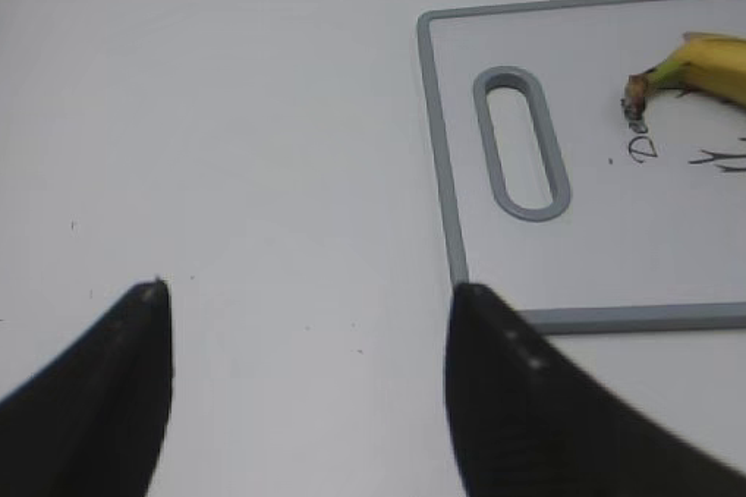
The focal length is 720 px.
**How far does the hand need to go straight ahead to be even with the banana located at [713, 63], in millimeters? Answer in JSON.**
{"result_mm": 294}

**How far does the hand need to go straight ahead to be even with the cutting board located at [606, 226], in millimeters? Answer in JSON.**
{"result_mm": 231}

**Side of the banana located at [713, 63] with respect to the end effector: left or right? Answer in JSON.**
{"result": "right"}

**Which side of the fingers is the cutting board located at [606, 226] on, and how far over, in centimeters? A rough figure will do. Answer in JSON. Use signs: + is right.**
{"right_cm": 16}

